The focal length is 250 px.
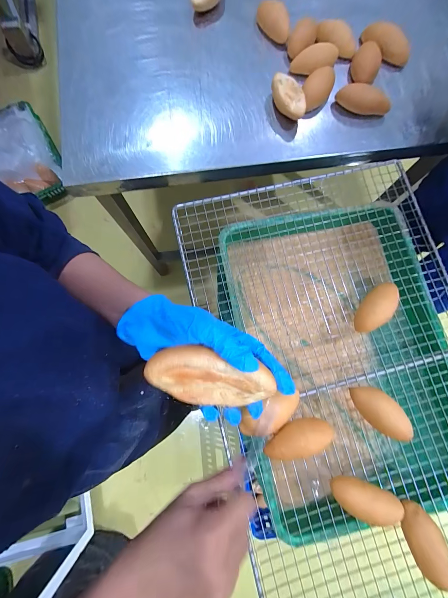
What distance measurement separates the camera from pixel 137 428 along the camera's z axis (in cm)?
38.0

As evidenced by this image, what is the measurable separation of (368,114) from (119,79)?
57.9 centimetres

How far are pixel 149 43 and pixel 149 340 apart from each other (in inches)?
30.07

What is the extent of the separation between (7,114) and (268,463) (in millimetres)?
1968

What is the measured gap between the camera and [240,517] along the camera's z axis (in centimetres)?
19.6

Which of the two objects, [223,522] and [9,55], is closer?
[223,522]

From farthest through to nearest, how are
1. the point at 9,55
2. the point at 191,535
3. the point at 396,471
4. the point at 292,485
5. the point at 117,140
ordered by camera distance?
the point at 9,55 → the point at 117,140 → the point at 292,485 → the point at 396,471 → the point at 191,535

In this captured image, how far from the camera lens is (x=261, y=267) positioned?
0.60 metres

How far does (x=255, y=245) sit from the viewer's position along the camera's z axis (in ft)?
1.95

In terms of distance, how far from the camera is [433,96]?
62.4cm

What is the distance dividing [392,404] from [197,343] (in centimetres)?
41.9

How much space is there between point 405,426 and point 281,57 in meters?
0.84

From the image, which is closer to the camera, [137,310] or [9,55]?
[137,310]

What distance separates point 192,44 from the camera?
614mm

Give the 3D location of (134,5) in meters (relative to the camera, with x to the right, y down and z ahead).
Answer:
(-0.230, -0.756, 0.636)

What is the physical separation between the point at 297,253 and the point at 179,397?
40.3 centimetres

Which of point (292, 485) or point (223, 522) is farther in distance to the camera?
point (292, 485)

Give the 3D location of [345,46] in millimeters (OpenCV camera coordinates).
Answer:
(285, -590, 579)

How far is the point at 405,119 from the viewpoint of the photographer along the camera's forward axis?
1.877ft

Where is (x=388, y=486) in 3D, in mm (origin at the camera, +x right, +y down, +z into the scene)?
(294, 334, 441)

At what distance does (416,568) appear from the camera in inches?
16.52

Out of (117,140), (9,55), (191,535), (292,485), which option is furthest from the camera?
(9,55)

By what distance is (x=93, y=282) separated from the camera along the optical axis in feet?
0.91
